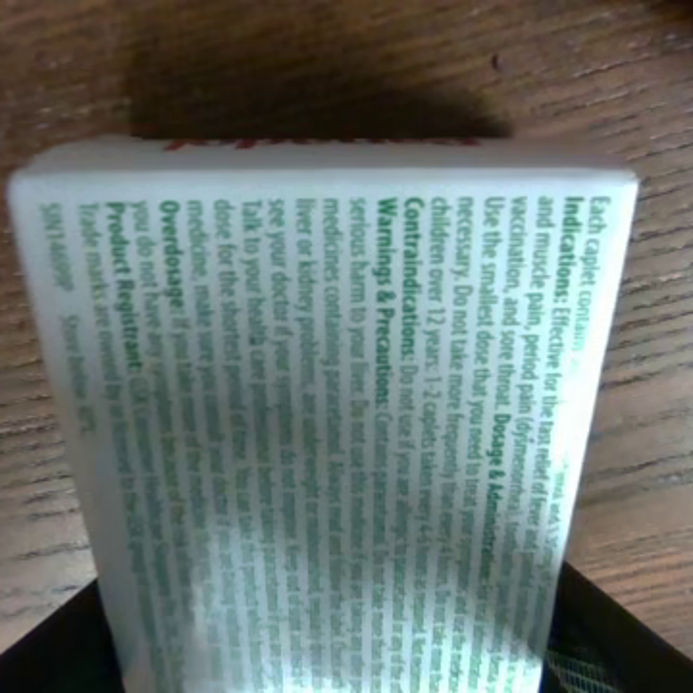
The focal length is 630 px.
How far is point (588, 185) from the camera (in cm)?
5.1
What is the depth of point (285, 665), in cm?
7.2
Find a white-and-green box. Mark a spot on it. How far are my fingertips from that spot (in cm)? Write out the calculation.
Where the fingertips would meet: at (339, 569), depth ≈ 9.5 cm
White-and-green box: at (324, 384), depth ≈ 5.7 cm
Forward = object depth − fingertip depth = 5.7 − 9.5 = -3.8 cm
Right of the fingertips ≈ -0.1 cm
Down from the fingertips ≈ -3.0 cm
Distance = √(forward² + right² + down²) = √((-3.8)² + (-0.1)² + (-3.0)²) = 4.8 cm
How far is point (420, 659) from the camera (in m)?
0.073
